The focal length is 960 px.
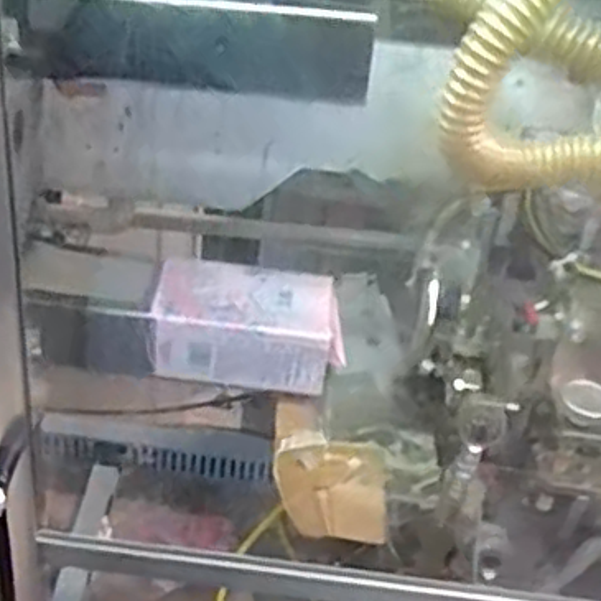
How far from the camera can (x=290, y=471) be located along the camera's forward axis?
39.83 inches

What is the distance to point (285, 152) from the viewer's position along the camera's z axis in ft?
4.24

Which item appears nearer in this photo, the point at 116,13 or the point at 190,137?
the point at 116,13

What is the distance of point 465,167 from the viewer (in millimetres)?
656

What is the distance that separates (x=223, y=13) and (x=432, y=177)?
60.7 cm

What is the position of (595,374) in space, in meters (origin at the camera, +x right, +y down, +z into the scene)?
(0.265, 0.067, 0.882)

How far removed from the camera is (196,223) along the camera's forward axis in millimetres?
1552

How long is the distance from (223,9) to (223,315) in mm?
325

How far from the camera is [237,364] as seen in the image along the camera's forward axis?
1063 mm

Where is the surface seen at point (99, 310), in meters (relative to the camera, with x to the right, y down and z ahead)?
(-0.217, 0.010, 1.024)

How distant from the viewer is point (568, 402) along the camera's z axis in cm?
83.8

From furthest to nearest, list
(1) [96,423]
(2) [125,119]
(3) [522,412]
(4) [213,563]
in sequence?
(1) [96,423]
(2) [125,119]
(3) [522,412]
(4) [213,563]

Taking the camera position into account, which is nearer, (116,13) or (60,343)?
(116,13)

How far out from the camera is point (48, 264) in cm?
112.1

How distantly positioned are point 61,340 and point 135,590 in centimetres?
58.2

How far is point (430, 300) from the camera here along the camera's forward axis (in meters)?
0.99

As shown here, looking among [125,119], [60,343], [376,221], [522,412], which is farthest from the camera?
[376,221]

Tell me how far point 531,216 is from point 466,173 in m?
0.35

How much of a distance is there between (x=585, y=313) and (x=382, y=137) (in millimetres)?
518

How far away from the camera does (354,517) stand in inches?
38.18

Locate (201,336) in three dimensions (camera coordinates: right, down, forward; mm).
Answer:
(-108, 40, 1047)

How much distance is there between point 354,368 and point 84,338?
0.34 metres
